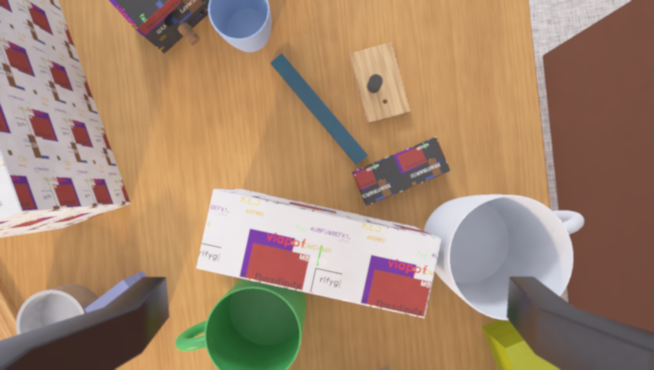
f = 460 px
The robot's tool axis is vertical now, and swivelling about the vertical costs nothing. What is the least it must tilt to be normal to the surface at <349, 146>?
0 degrees

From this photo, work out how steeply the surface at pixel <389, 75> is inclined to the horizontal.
0 degrees

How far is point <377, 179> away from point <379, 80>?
9.1 centimeters

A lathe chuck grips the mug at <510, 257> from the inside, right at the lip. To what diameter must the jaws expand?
9.0 centimeters

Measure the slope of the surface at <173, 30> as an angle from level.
90 degrees

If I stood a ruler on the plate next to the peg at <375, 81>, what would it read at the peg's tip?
2.2 centimeters

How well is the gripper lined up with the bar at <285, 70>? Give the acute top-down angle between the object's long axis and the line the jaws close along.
50 degrees

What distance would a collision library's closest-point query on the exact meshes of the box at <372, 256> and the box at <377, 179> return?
1.1 centimeters

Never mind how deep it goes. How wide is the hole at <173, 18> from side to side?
2.0 centimeters

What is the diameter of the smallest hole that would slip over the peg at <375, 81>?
1.3 centimeters

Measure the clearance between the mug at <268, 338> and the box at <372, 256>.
0.8 centimeters

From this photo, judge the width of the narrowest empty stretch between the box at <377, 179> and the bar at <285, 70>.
0.4 centimeters

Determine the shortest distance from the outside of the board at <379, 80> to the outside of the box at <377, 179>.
3.2 centimeters

